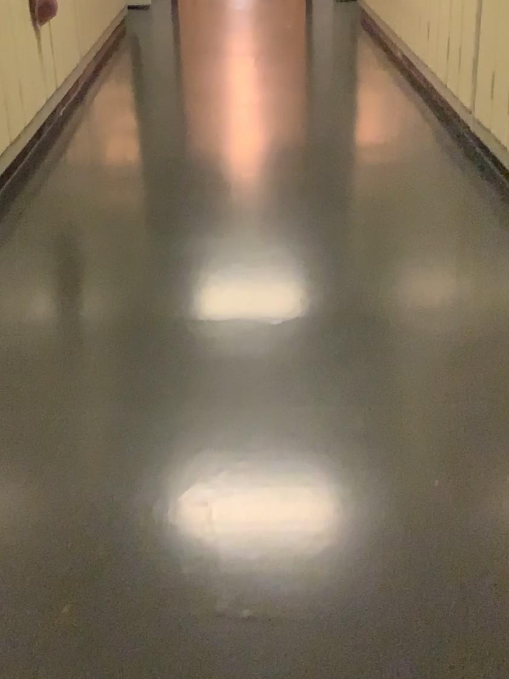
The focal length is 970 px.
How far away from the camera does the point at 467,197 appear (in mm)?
4291

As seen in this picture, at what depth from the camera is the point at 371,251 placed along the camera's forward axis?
12.3 feet

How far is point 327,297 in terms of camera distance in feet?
11.0

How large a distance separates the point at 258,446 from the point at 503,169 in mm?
2471

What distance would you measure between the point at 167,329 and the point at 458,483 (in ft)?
3.84

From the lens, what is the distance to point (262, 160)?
16.0 feet

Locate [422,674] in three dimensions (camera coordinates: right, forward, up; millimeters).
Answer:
(306, 1836, -611)

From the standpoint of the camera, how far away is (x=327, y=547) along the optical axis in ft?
7.14

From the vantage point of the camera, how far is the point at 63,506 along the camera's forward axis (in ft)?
7.67

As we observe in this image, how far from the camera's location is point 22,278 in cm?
358

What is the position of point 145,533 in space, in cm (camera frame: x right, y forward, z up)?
(-25, 224, -44)

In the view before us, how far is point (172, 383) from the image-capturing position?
2.85m

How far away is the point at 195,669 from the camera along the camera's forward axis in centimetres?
186

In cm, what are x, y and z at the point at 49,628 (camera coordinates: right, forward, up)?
(-41, 196, -58)
